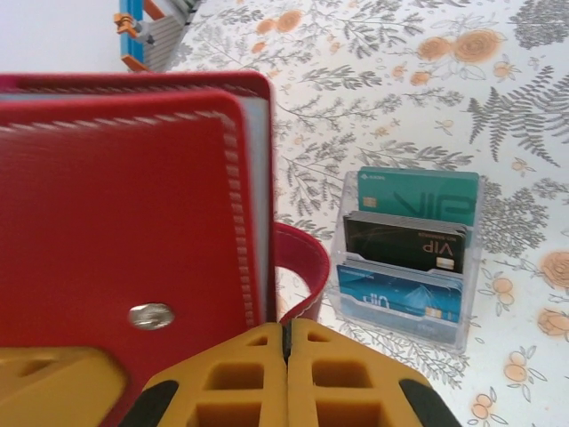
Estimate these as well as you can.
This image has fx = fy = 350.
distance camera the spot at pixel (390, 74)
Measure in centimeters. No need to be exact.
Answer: 39
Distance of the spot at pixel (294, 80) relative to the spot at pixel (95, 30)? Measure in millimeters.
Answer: 385
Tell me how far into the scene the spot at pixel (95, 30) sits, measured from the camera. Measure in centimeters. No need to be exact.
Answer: 59
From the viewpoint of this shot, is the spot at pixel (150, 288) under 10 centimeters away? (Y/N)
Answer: Y
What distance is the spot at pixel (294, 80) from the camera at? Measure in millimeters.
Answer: 452
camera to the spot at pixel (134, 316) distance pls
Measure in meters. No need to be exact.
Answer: 0.08
